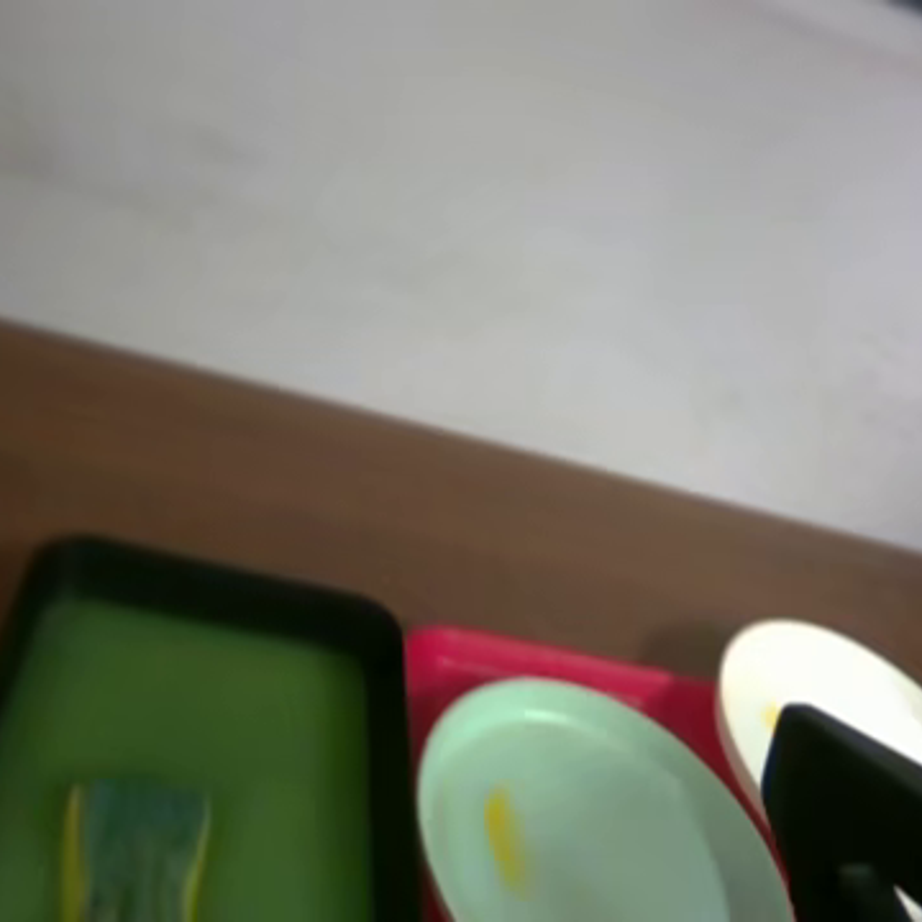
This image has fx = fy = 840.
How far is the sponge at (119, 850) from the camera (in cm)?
31.0
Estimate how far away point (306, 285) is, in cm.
62.2
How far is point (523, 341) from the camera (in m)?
0.655
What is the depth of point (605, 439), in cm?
71.2
